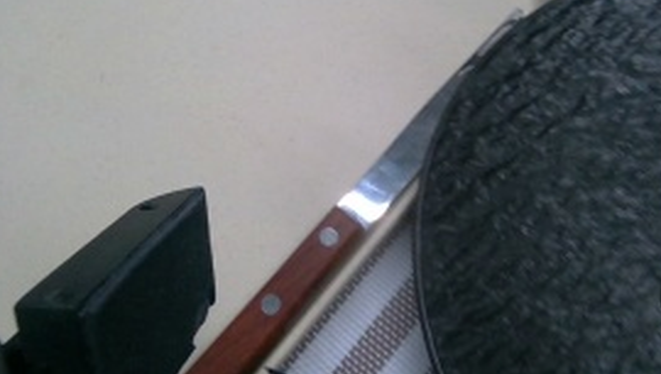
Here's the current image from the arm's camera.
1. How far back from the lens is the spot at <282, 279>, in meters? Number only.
0.167
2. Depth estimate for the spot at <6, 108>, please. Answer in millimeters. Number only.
231
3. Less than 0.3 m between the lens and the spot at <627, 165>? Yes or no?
Yes
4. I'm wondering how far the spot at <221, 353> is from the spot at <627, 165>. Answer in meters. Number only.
0.139
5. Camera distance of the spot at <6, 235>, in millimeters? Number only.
206
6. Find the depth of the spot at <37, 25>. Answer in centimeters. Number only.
24.8
